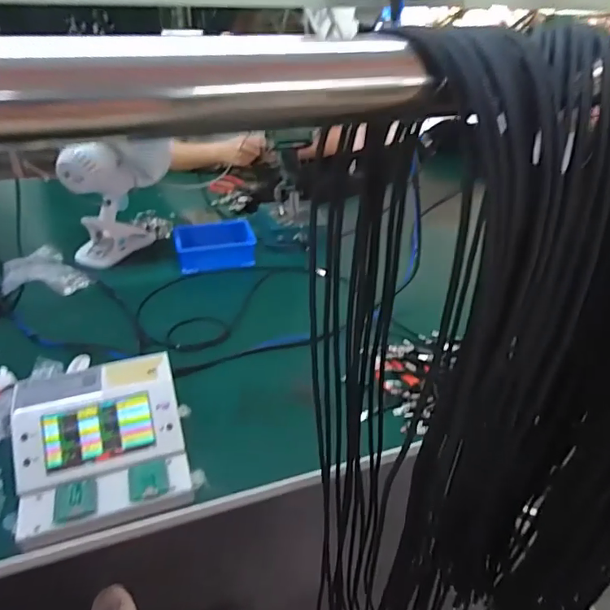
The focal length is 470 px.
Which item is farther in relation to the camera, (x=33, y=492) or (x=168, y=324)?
(x=168, y=324)

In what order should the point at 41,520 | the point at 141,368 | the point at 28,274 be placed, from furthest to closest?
the point at 28,274 > the point at 141,368 > the point at 41,520

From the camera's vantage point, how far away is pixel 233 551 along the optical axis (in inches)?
45.22

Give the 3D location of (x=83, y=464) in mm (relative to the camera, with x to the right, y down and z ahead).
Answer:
(-243, 174, 510)

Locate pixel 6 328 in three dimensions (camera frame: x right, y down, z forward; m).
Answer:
(-0.462, 0.037, 0.720)

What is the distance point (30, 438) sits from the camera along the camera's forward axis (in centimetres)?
49.9

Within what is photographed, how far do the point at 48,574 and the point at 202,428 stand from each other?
82.1 cm

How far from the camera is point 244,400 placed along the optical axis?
0.662 m

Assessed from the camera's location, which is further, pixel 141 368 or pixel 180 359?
pixel 180 359

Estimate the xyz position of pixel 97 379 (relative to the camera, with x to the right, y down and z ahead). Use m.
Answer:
(-0.244, 0.087, 0.546)

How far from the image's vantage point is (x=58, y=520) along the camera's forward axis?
1.534ft

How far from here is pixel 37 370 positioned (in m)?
0.655

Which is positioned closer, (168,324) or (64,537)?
(64,537)

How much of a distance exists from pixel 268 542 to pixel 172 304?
69.1 cm

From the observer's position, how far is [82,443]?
0.514 m

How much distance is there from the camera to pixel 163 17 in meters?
1.547

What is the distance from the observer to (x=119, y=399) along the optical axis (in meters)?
0.537

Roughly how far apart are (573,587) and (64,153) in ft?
3.125

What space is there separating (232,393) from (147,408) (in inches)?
5.88

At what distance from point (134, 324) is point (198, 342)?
0.113 metres

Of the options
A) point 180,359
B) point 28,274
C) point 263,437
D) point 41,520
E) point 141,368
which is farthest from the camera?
point 28,274

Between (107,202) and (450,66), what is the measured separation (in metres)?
0.834

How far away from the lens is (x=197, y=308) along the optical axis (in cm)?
78.3
